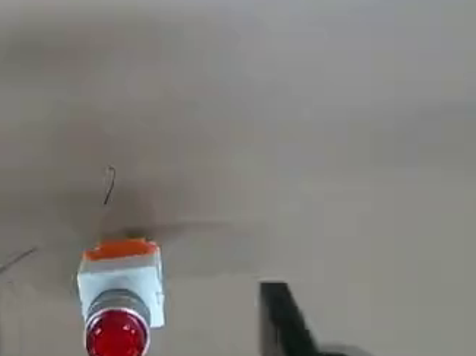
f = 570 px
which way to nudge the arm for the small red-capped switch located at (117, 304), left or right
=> left
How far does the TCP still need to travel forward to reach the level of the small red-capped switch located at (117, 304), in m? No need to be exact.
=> 0.07
